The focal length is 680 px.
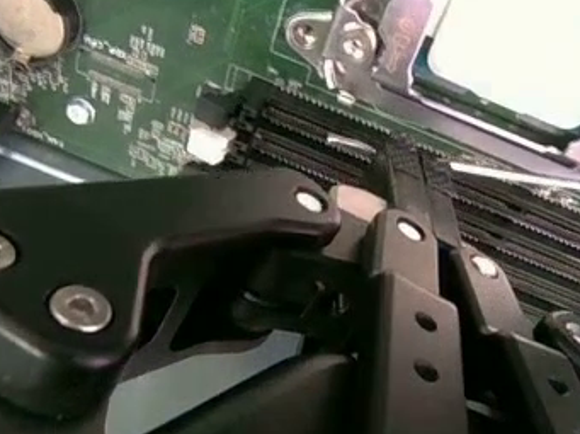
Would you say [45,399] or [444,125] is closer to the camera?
[45,399]

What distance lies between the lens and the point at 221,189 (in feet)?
0.345

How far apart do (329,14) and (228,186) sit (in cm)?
6.8

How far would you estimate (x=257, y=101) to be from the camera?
0.165 metres

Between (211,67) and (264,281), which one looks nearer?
(264,281)

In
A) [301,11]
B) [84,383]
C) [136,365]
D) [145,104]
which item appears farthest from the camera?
[145,104]

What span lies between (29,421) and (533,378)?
0.062 metres

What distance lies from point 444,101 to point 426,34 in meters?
0.017

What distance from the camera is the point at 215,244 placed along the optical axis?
9.6cm

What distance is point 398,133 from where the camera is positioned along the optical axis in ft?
0.551

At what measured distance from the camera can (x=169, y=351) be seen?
3.87 inches

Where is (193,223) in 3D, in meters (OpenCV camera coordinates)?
(-0.013, 0.001, 0.095)

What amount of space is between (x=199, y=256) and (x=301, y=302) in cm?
2.3

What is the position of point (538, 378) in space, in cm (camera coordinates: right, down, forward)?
(3.4, 2.2, 8.8)

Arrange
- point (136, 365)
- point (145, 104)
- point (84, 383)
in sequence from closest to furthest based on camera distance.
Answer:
point (84, 383), point (136, 365), point (145, 104)

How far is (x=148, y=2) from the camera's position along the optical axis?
0.168 metres

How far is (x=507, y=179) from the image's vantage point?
0.167m

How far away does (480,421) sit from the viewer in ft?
0.289

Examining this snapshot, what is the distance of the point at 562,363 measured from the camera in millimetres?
96

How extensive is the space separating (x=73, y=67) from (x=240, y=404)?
135 millimetres

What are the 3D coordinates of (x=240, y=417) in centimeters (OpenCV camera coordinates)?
(-0.5, 2.2, 7.4)

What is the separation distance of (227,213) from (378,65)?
0.231 ft
